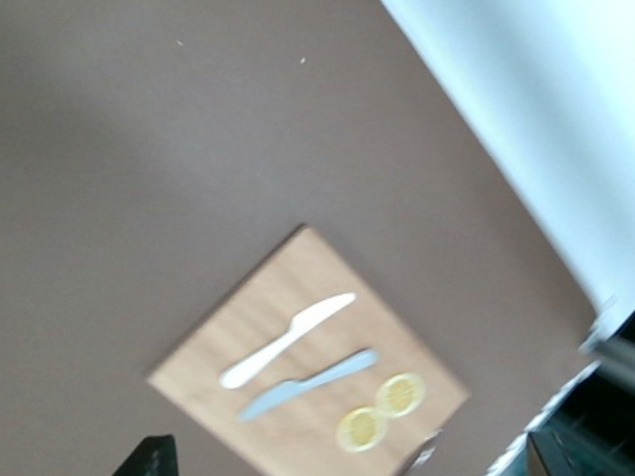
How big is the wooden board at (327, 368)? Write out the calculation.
Real size ≈ 24.2 cm
Edge pixels: (243, 458), (388, 306)
Size in pixels = sqrt((388 - 243)^2 + (458 - 306)^2) = 210 px
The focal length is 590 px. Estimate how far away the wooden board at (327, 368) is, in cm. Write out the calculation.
Distance from the camera = focal length * real size / size in pixels = 590 * 24.2 / 210 = 68.0 cm
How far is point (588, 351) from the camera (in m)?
0.877
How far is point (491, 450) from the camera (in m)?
0.841
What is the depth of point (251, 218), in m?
0.651
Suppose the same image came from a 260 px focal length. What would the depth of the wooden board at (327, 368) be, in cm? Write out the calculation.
Distance from the camera = focal length * real size / size in pixels = 260 * 24.2 / 210 = 30.0 cm
